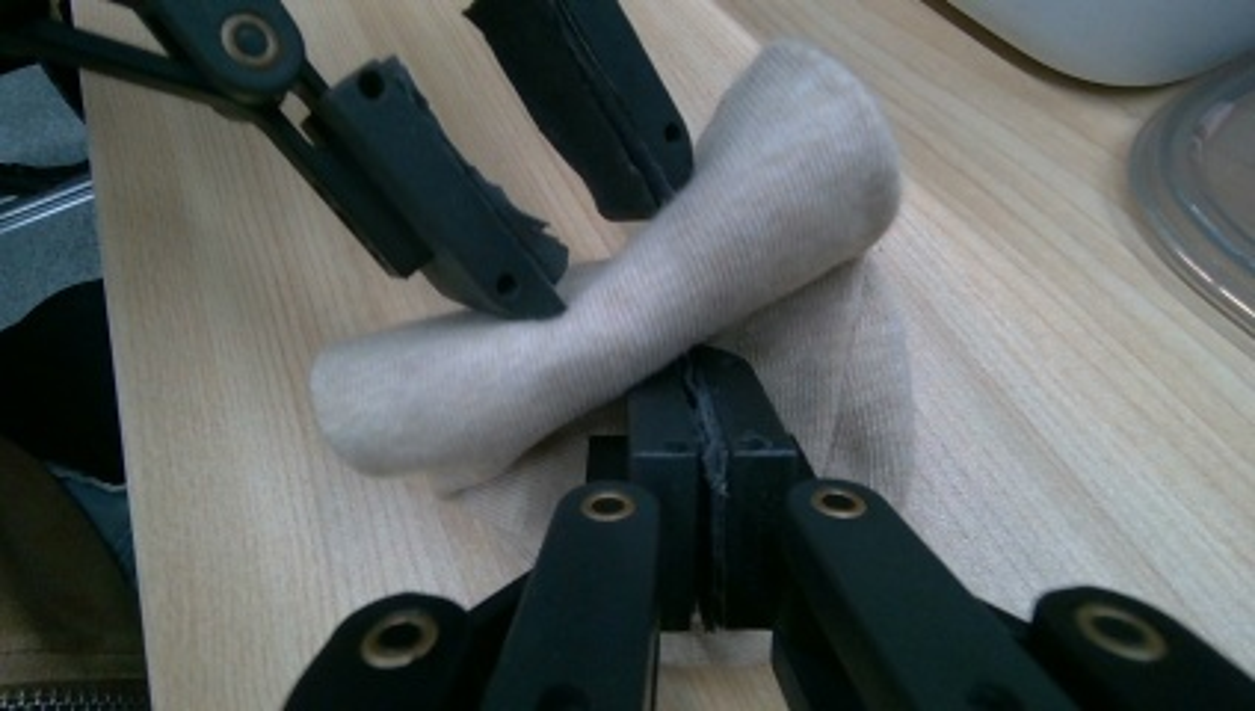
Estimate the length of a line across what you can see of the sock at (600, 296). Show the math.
True size ≈ 8.0 cm
Edge pixels: (354, 465), (877, 108)
Apparent size = sqrt((877 - 354)^2 + (465 - 108)^2) = 633 px
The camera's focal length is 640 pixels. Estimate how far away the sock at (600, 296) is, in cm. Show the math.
Distance from the camera = focal length * true size / apparent size = 640 * 8.0 / 633 = 8.1 cm
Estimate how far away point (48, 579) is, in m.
0.180
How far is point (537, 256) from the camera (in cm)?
8.4
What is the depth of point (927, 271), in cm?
13.5
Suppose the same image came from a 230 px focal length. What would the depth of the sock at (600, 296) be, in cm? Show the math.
Distance from the camera = focal length * true size / apparent size = 230 * 8.0 / 633 = 2.9 cm
